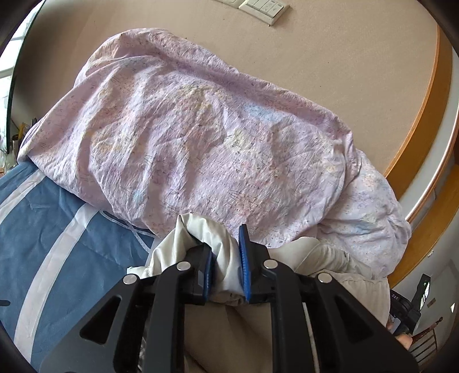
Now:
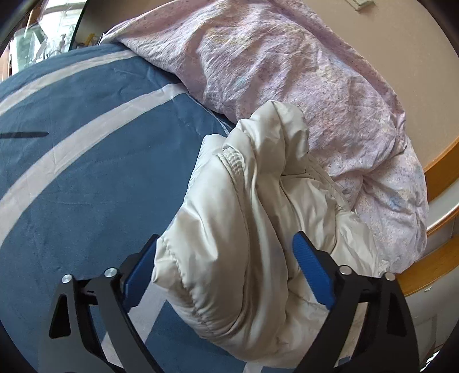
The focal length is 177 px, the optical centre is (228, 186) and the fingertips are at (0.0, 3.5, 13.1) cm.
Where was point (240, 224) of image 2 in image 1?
out of view
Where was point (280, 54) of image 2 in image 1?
[172, 142]
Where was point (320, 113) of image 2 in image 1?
[238, 200]
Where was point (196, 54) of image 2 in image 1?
[90, 172]
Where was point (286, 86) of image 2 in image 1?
[189, 182]
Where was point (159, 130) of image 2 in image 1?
[82, 276]
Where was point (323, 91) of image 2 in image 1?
[237, 168]
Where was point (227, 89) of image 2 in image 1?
[128, 208]
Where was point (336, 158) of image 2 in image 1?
[274, 234]
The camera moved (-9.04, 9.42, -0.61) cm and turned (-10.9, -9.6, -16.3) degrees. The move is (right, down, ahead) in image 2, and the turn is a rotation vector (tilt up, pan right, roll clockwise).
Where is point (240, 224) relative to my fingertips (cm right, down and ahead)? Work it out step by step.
Match in image 1: out of view, so can't triangulate
Depth: about 9.7 cm
Right of the camera = (x - centre x) * depth / focal length = (240 - 228) * 9.7 / 177 = 0.7 cm
Down from the camera = (y - centre y) * depth / focal length = (224 - 186) * 9.7 / 177 = 2.1 cm
From the fingertips = (right, down, depth) - fingertips = (0.7, 2.1, 9.7) - (0.0, 3.5, 13.1) = (0.7, -1.4, -3.4) cm
Between the fingers? no
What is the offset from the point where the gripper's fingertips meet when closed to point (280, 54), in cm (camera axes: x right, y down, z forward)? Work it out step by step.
Match in image 1: (172, 142)
Lens distortion: too large to triangulate
Depth: about 20.6 cm
Right of the camera: about 7.8 cm
Down from the camera: about -20.1 cm
From the fingertips = (right, down, depth) - fingertips = (7.8, -20.1, 20.6) - (0.0, 3.5, 13.1) = (7.8, -23.6, 7.5) cm
Between the fingers? no
